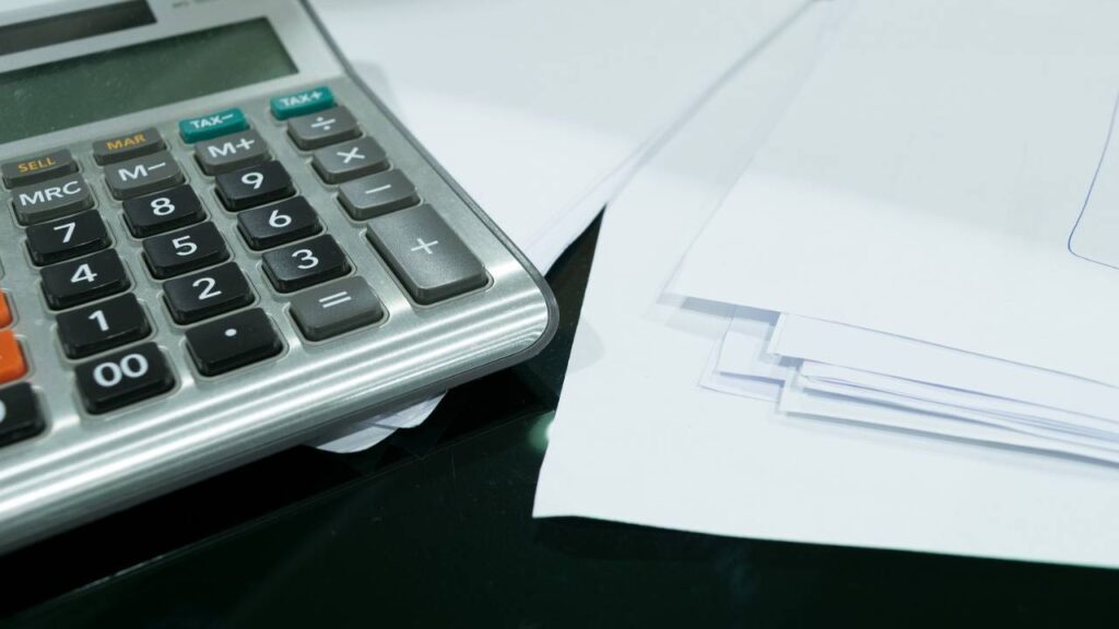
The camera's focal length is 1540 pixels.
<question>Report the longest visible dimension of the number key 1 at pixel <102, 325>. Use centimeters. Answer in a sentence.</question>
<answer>The real-world length of the number key 1 at pixel <102, 325> comes to approximately 1.3 cm.</answer>
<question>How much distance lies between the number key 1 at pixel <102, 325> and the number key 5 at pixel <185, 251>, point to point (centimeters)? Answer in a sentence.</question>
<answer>The distance from the number key 1 at pixel <102, 325> to the number key 5 at pixel <185, 251> is 2.1 cm.</answer>
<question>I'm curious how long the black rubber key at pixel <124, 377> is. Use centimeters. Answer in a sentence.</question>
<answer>The length of the black rubber key at pixel <124, 377> is about 1.3 cm.</answer>
